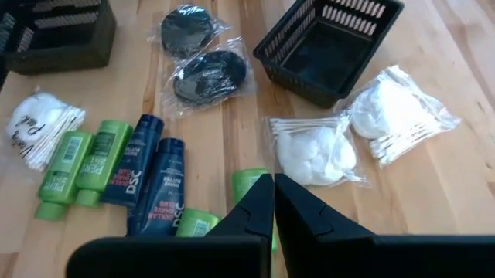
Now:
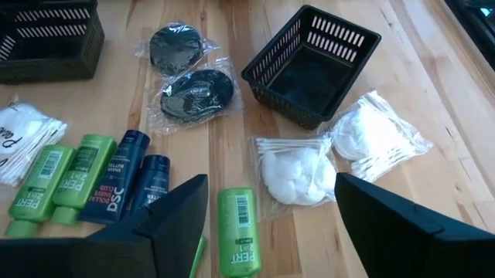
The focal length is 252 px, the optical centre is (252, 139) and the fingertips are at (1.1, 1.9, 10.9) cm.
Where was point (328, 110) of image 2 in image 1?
[345, 87]
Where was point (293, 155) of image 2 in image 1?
[308, 135]
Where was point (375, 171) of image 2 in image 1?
[396, 149]
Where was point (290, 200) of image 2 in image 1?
[306, 180]
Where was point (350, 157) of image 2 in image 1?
[369, 135]
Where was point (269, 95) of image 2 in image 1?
[282, 74]
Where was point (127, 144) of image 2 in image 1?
[142, 129]
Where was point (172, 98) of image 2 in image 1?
[185, 81]
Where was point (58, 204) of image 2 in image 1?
[81, 187]
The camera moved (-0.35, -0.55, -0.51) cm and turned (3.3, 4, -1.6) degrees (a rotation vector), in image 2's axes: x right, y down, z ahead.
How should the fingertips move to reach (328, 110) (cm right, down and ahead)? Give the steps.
Match in image 1: (345, 87)
Lens distortion: small
With the camera's turn undone = (345, 87) rotated by (-3.3, -4, 1.6) degrees = (326, 105)
Shift in y = 105 - 110 = -5 px, too small to triangulate
Depth by eye ≈ 29.2 cm
Right of the camera = (x - centre x) · depth / focal length = (328 - 252) · 29.2 / 252 = 8.8 cm
Down from the camera = (y - centre y) · depth / focal length = (110 - 139) · 29.2 / 252 = -3.4 cm
From the fingertips = (right, down, depth) - fingertips = (8.8, -3.4, 29.2) - (1.1, 1.9, 10.9) = (7.7, -5.3, 18.3) cm
Between the fingers? no
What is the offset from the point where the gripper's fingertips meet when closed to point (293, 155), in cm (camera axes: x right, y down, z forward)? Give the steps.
Match in image 1: (308, 135)
Lens distortion: small
With the camera's turn undone = (308, 135) rotated by (-3.3, -4, 1.6) degrees = (290, 151)
Shift in y = 151 - 155 = -4 px, too small to triangulate
Depth by eye ≈ 27.0 cm
Right of the camera = (x - centre x) · depth / focal length = (293 - 252) · 27.0 / 252 = 4.4 cm
Down from the camera = (y - centre y) · depth / focal length = (155 - 139) · 27.0 / 252 = 1.7 cm
From the fingertips = (right, down, depth) - fingertips = (4.4, 1.7, 27.0) - (1.1, 1.9, 10.9) = (3.3, -0.2, 16.1) cm
Between the fingers? no
